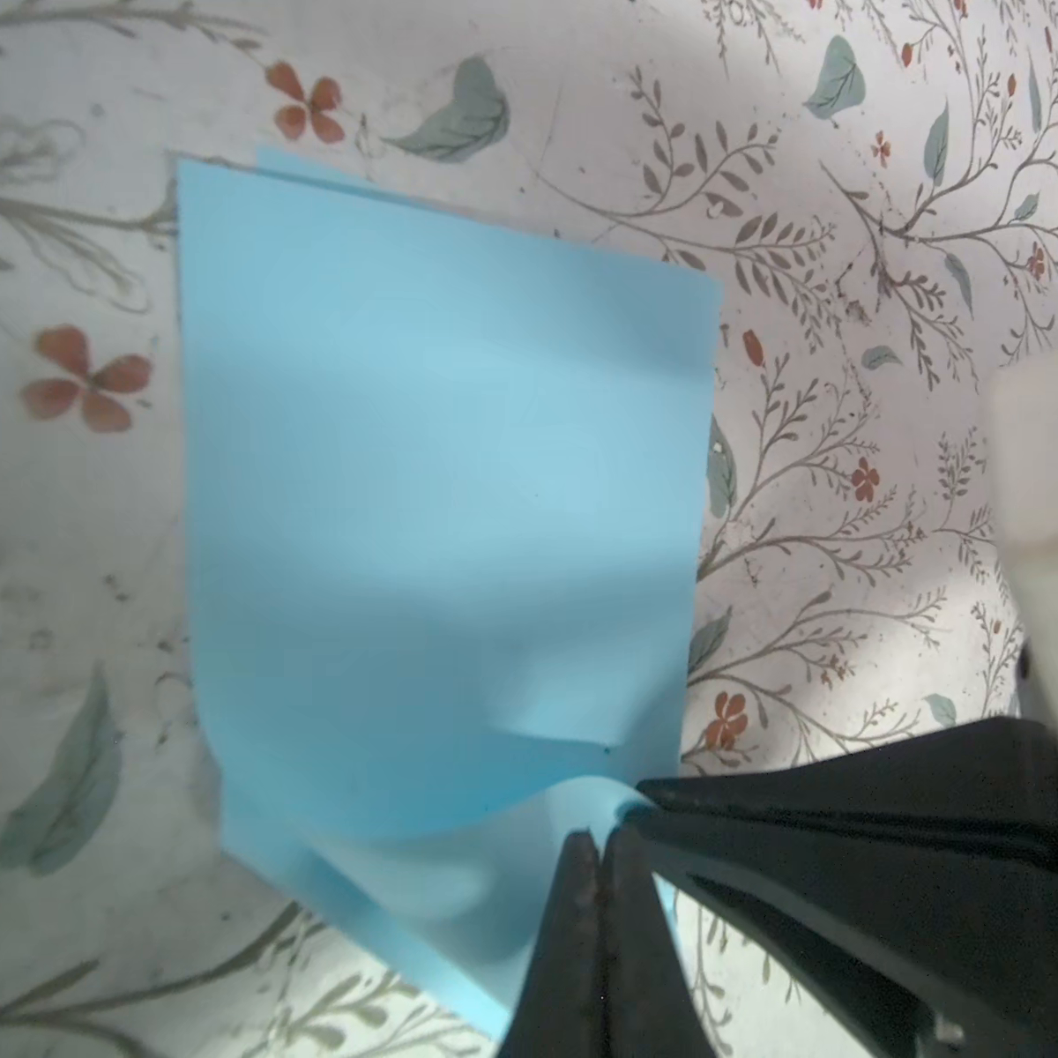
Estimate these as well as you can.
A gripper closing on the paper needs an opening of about 10.4 cm.
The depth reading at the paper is 11.2 cm.
